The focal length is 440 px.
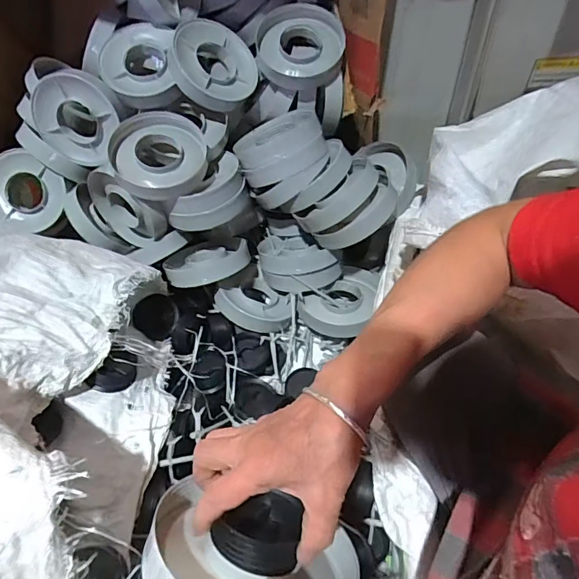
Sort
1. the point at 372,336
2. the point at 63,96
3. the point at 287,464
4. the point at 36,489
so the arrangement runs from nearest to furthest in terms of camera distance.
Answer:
the point at 287,464
the point at 372,336
the point at 36,489
the point at 63,96

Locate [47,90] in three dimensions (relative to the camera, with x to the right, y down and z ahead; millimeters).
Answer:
(-416, -339, 745)

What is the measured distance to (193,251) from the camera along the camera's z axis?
85.1 centimetres

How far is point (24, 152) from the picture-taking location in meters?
0.791

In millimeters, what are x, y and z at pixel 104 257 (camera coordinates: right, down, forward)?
(-293, -50, 683)

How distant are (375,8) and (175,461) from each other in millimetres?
784

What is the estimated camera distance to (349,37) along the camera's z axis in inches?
32.50

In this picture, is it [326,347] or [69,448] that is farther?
[326,347]

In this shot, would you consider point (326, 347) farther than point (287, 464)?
Yes

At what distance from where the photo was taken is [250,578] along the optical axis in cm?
29.1

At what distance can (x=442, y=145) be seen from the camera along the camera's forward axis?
632mm

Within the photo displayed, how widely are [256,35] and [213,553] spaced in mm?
826

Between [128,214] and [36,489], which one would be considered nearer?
[36,489]

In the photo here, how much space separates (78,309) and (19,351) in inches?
3.96

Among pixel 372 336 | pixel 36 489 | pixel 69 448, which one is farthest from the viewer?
pixel 69 448

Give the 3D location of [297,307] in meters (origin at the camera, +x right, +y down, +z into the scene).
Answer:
(0.013, 0.032, 0.789)

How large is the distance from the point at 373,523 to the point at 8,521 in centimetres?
42.9

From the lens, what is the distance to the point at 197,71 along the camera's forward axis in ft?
2.510

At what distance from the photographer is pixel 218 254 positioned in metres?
0.792

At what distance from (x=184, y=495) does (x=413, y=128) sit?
0.811 meters

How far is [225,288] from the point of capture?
2.578ft

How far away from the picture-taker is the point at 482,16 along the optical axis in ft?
2.644

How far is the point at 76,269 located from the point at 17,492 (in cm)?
34.0
